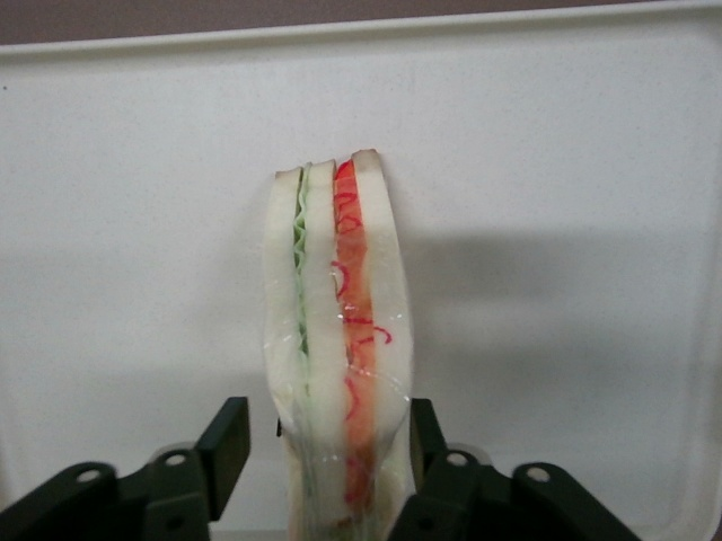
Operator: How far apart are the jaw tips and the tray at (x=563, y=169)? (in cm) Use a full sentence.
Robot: The gap from the gripper tips to the tray at (x=563, y=169) is around 14.3 cm.
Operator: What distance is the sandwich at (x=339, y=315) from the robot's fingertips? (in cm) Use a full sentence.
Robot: The gap between the jaw tips and the sandwich at (x=339, y=315) is about 4.4 cm.
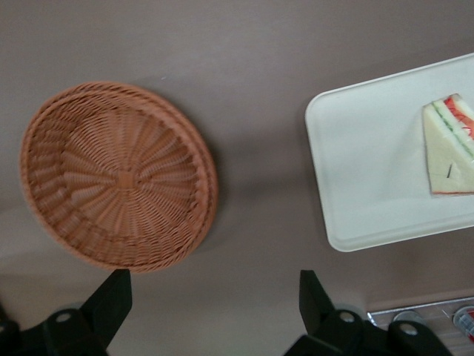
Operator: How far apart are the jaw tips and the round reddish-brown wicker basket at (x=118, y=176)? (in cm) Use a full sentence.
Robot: The gap from the gripper tips to the round reddish-brown wicker basket is around 34.8 cm.
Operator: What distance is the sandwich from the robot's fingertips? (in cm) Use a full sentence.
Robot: The gap between the jaw tips and the sandwich is about 38.4 cm.
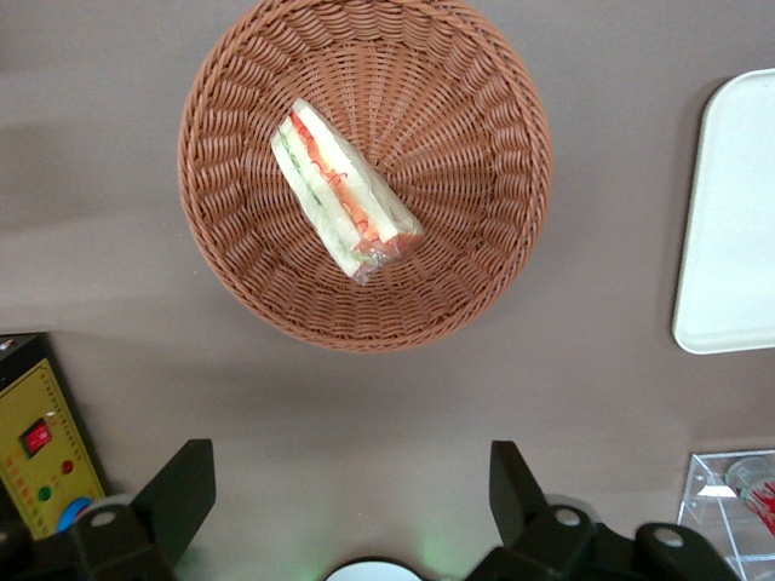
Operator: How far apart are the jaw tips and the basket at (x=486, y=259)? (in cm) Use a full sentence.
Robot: The gap from the gripper tips to the basket is around 28.1 cm.
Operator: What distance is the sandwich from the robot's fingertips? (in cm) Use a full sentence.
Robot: The gap between the jaw tips and the sandwich is about 19.7 cm.
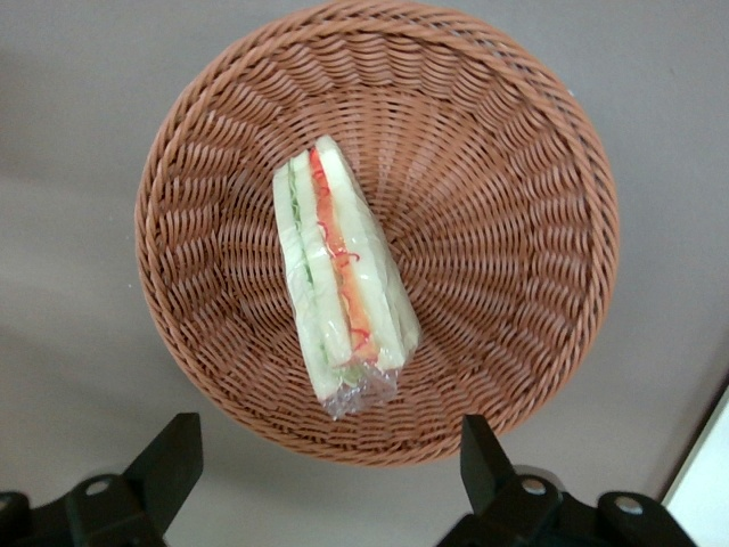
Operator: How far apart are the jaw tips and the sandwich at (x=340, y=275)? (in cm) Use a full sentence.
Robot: The gap from the gripper tips to the sandwich at (x=340, y=275) is around 8.2 cm.
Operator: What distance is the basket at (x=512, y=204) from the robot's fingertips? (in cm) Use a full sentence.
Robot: The gap between the jaw tips and the basket at (x=512, y=204) is about 19.6 cm.
